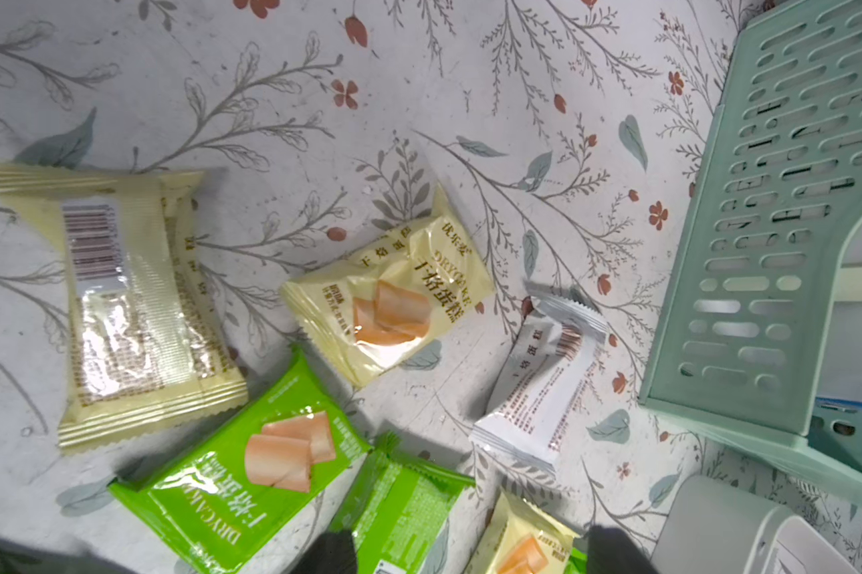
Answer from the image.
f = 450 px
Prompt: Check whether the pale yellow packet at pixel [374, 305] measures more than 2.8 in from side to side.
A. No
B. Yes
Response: A

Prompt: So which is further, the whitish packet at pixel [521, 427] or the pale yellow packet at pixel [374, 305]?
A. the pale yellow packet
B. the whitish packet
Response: B

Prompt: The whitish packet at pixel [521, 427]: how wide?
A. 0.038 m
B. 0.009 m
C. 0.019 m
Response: A

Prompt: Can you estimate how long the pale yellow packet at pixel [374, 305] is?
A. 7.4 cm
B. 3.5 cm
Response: A

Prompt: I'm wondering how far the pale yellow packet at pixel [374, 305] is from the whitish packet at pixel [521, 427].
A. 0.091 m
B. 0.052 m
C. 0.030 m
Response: A

